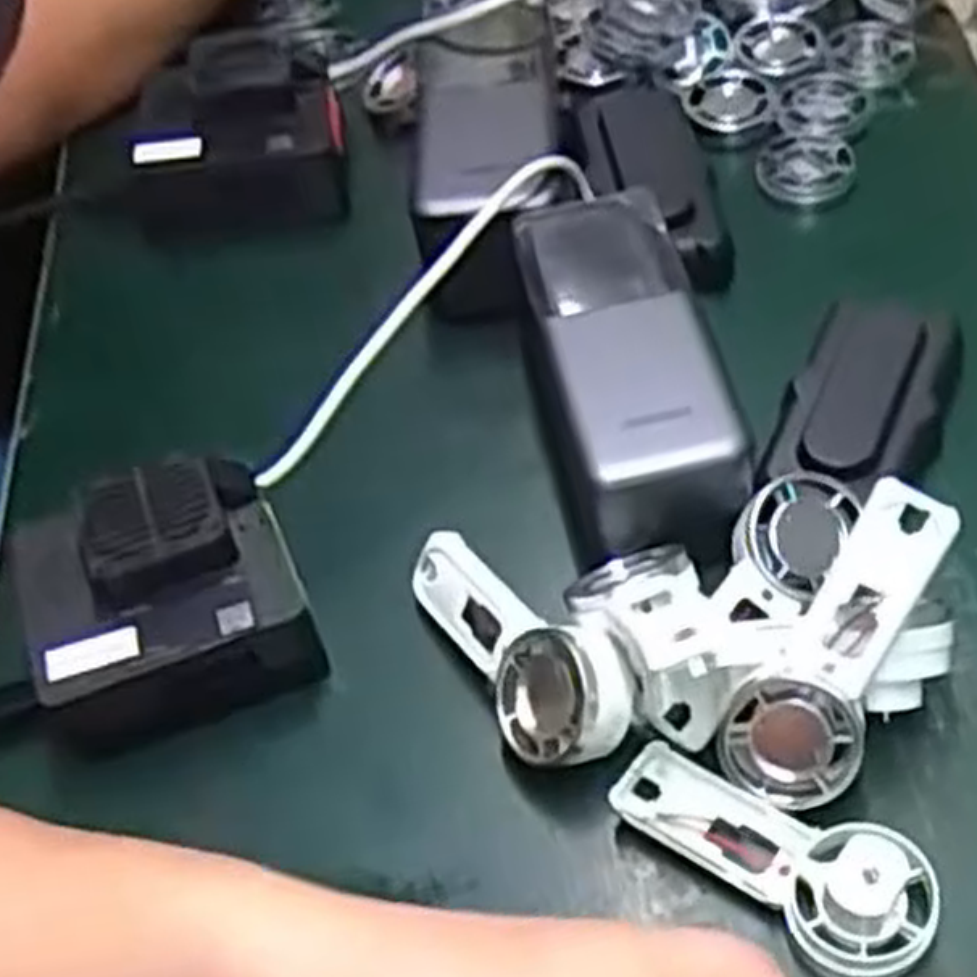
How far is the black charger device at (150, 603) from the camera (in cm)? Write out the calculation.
Opposite edges: (23, 643), (291, 555)
True size ~ 8.7 cm
Size in pixels = sqrt((291 - 23)**2 + (643 - 555)**2) = 282 px
Focal length ~ 1290 px
Depth = focal length * true size / size in pixels = 1290 * 8.7 / 282 = 39.8 cm
